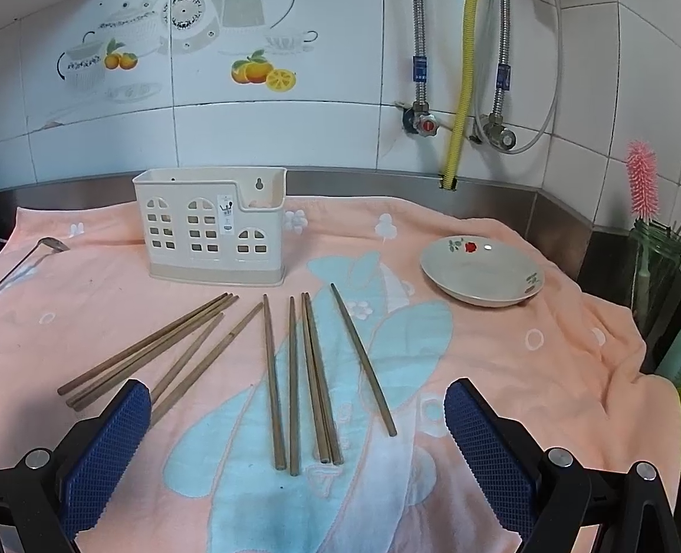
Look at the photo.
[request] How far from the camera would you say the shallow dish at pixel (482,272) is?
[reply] 51.8 centimeters
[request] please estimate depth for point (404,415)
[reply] 30.0 centimeters
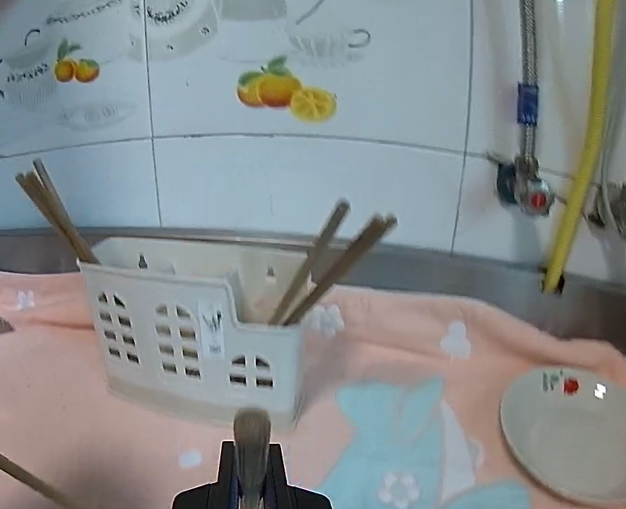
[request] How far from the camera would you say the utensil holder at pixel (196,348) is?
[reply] 32.8 centimeters
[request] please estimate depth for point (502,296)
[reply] 43.8 centimeters
